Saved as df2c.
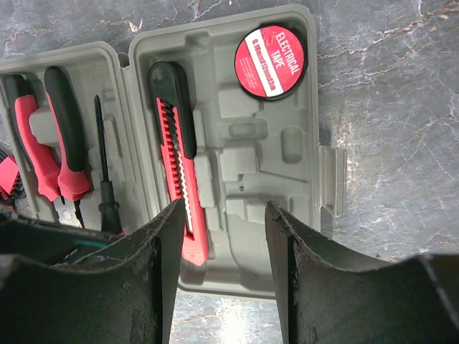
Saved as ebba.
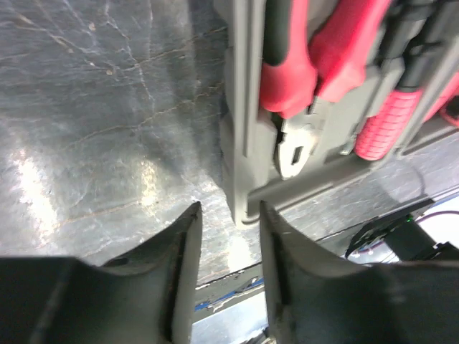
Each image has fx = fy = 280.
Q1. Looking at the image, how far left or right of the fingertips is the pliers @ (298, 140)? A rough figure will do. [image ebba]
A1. Right by 34 millimeters.

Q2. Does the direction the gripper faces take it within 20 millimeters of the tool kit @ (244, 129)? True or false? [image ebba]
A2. False.

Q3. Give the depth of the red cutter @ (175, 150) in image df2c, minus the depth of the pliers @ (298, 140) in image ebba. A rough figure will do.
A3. 75 millimeters.

